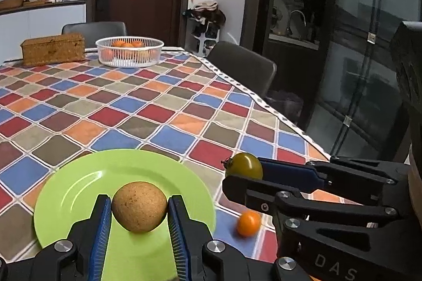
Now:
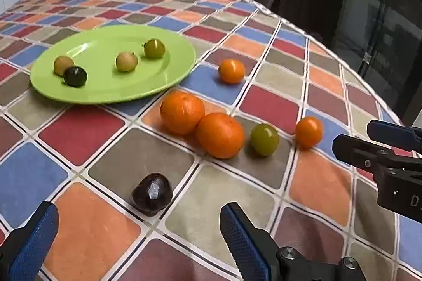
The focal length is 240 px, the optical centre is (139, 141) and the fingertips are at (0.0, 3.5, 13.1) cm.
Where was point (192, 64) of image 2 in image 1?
[212, 223]
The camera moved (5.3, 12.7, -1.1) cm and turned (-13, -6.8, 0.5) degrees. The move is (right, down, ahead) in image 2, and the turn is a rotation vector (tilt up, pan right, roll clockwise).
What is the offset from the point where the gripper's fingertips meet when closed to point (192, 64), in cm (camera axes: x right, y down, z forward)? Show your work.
Same point in image 1: (212, 223)
Lens distortion: too large to triangulate
Depth ≈ 26.9 cm
Right of the camera ≈ 6.4 cm
Down from the camera ≈ -9.1 cm
Offset = (right, down, depth) - fingertips = (6.4, -9.1, 26.9) - (0.0, 3.5, 13.1) = (6.4, -12.6, 13.8) cm
Would the fingertips close on that exact spot? no
